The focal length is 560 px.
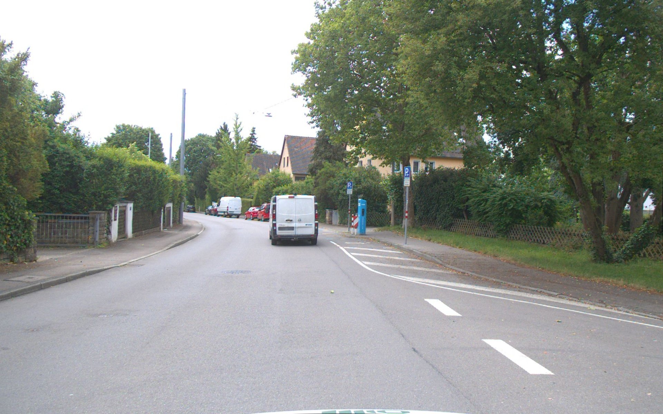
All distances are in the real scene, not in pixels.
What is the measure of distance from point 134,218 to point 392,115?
13930 millimetres

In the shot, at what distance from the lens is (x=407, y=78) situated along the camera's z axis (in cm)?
1447

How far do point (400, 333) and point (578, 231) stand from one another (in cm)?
1747

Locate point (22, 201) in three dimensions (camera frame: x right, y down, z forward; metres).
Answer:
(-7.10, -0.05, 12.59)

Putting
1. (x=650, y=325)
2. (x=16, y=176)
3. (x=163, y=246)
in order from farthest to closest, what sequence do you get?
(x=163, y=246)
(x=16, y=176)
(x=650, y=325)

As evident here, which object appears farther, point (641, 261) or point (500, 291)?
point (641, 261)

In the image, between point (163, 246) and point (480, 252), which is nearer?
point (480, 252)

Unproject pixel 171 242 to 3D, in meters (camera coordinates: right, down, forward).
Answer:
(-6.40, 1.43, 21.53)

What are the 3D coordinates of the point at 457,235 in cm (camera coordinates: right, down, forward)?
(551, 137, 2553)

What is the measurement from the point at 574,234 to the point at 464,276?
442 inches

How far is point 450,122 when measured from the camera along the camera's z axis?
55.5 feet

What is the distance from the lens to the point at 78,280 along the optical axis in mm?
11720

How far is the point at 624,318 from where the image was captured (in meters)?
8.95

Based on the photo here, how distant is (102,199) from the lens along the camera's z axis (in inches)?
742

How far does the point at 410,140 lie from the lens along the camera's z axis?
2915 centimetres

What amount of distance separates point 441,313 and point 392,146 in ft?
73.8

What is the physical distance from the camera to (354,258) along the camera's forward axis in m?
16.9

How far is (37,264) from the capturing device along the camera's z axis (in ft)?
43.7

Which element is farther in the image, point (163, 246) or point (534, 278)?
point (163, 246)

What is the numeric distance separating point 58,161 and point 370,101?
17.4 meters

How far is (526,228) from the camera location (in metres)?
25.0

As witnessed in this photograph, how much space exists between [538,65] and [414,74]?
4766 mm

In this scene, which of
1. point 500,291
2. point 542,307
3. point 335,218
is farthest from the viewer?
point 335,218
